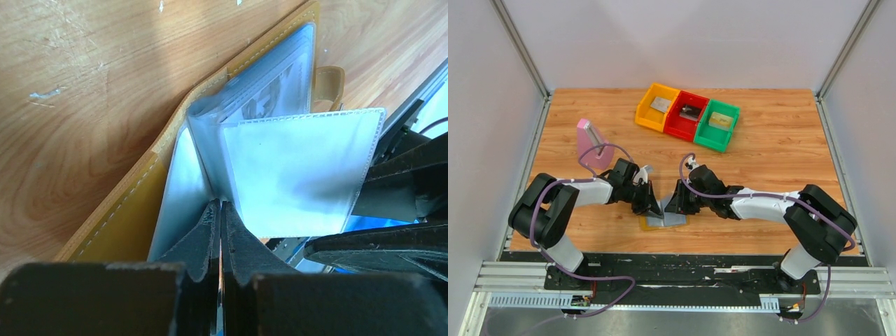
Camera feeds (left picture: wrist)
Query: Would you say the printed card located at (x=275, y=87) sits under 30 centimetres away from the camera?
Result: yes
